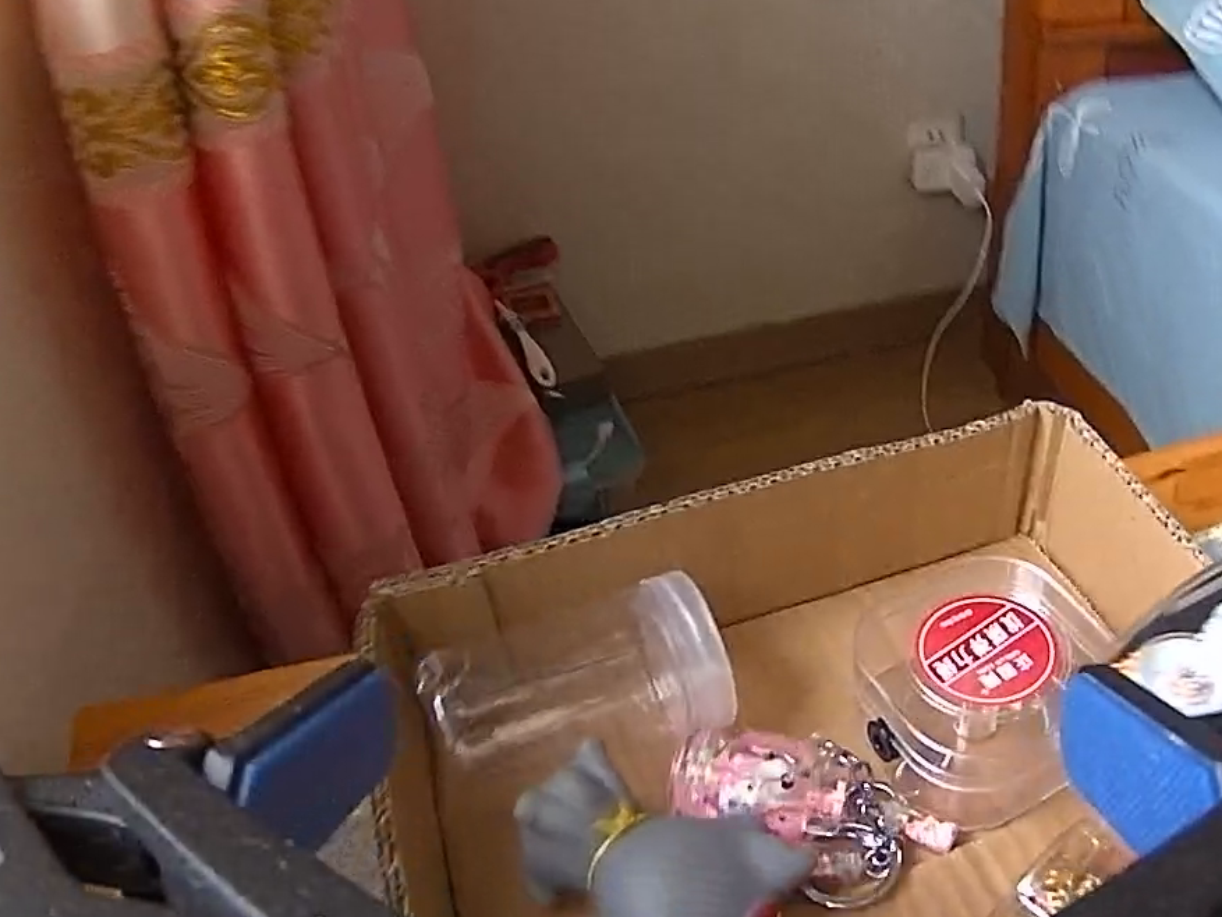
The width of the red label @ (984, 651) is 4.4 centimeters.
